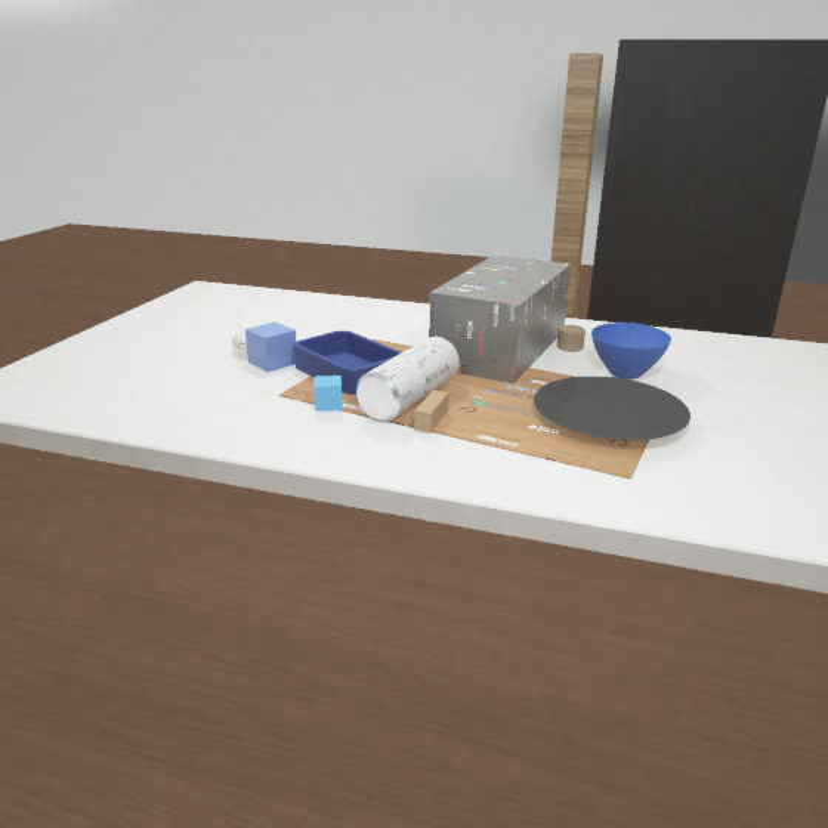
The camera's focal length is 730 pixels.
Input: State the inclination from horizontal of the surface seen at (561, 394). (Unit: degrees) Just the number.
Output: 20
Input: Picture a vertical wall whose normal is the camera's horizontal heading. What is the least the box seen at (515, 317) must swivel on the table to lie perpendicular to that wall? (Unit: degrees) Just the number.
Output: 26
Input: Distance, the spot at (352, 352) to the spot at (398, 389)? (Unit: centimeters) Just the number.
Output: 21
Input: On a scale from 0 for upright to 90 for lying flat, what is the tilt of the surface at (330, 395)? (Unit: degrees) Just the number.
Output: 0
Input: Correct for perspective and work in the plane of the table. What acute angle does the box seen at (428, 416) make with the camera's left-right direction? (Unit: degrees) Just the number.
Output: 69
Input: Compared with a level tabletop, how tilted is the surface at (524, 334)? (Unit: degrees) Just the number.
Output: 90
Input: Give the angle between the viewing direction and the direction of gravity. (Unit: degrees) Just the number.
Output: 65
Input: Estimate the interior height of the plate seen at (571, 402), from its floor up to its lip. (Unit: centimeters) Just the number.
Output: 1
